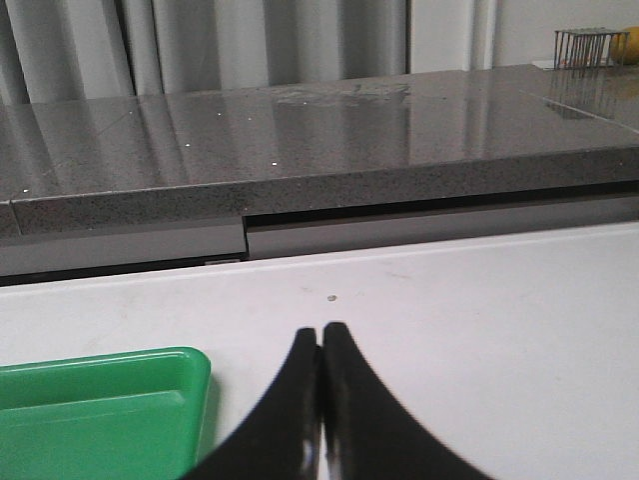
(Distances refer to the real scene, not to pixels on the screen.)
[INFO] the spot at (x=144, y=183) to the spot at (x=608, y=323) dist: 47 centimeters.
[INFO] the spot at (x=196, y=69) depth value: 110 centimeters.
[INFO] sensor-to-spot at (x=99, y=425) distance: 35 centimeters.
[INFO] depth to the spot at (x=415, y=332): 43 centimeters.
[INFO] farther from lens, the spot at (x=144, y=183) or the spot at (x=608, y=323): The spot at (x=144, y=183).
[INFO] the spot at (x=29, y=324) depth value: 48 centimeters.
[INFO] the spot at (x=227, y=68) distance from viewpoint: 111 centimeters.
